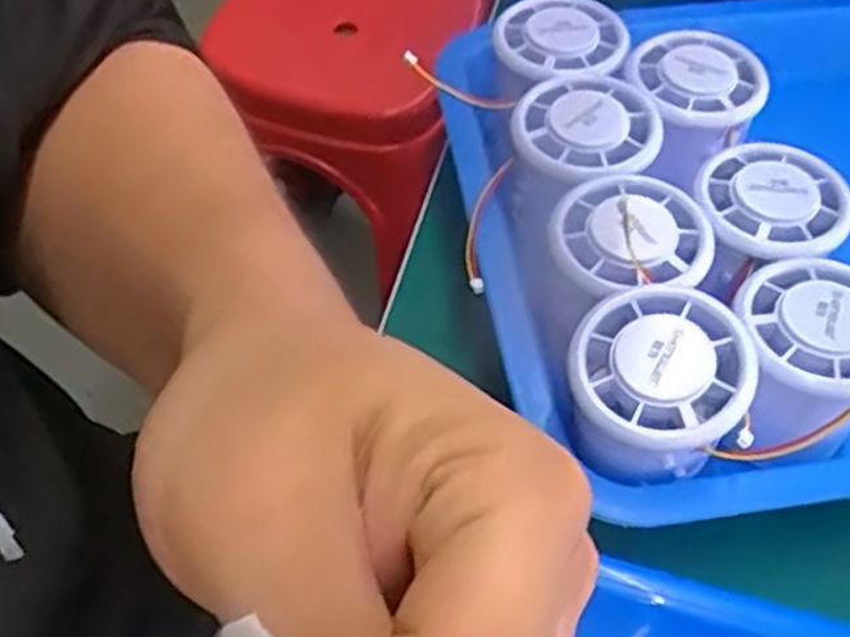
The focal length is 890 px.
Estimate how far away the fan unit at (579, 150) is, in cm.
34.6
